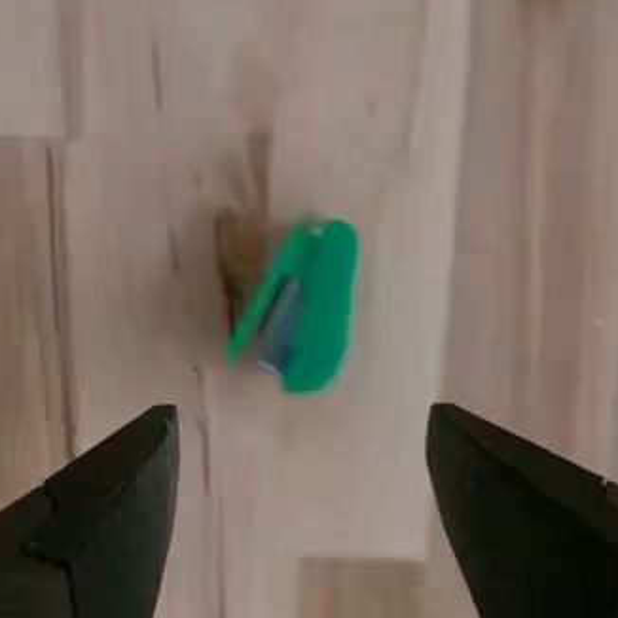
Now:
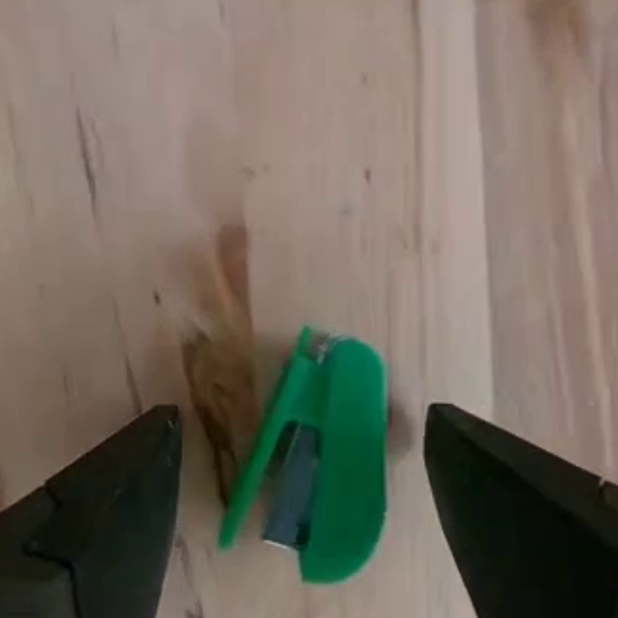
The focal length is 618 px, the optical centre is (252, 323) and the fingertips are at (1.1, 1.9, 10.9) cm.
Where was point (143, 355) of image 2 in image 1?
[183, 225]
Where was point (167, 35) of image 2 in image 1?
out of view
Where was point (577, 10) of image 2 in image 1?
out of view
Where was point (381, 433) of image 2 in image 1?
[353, 289]
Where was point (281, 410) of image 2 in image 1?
[280, 271]
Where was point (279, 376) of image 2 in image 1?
[282, 246]
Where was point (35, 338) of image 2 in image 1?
[104, 204]
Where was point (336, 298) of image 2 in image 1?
[335, 193]
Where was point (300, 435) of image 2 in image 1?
[290, 284]
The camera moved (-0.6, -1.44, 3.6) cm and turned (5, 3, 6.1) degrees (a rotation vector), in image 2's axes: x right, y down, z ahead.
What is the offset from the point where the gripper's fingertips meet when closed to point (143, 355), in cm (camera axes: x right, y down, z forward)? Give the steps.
Match in image 1: (183, 225)
Lens distortion: small
With the camera's turn undone = (183, 225) rotated by (-5, -3, -6.1) degrees = (144, 289)
Shift in y = 289 - 355 = -66 px
Pixels from centre = 289 - 323 = -34 px
Depth = (focal length × move down - pixels from centre × move ahead) / shift = (618 × (-1.44) - (-34) × 3.6) / (-66) = (-889.92 - (-122.4)) / (-66) = -767.52 / (-66) = 11.6 cm
Right of the camera = (x - centre x) × depth / focal length = (143 - 252) × 11.6 / 618 = -2.0 cm
Down from the camera = (y - centre y) × depth / focal length = (355 - 323) × 11.6 / 618 = 0.6 cm
Offset = (right, down, depth) - fingertips = (-2.0, 0.6, 11.6) - (1.1, 1.9, 10.9) = (-3.1, -1.3, 0.7) cm
Is that point where the fingertips would close? maybe
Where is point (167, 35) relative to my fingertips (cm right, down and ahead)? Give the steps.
Match in image 1: out of view, so can't triangulate
Depth by eye ≈ 10.9 cm
Right of the camera = (x - centre x) × depth / focal length = (167 - 252) × 10.9 / 618 = -1.5 cm
Down from the camera = (y - centre y) × depth / focal length = (35 - 323) × 10.9 / 618 = -5.1 cm
Offset = (right, down, depth) - fingertips = (-1.5, -5.1, 10.9) - (1.1, 1.9, 10.9) = (-2.6, -7.0, 0.0) cm
Is that point where the fingertips would close? no
